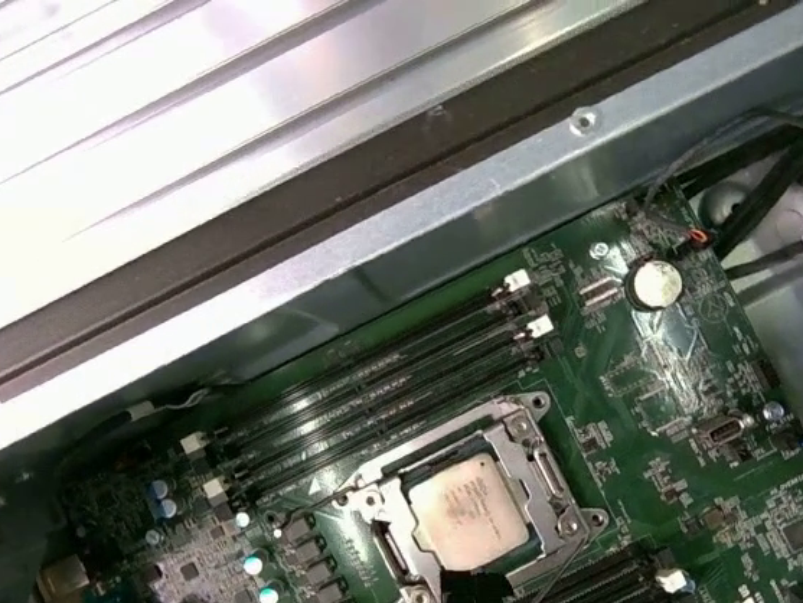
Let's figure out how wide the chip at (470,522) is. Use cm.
4 centimetres
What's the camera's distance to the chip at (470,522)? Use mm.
237 millimetres
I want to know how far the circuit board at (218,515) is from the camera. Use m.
0.23 metres
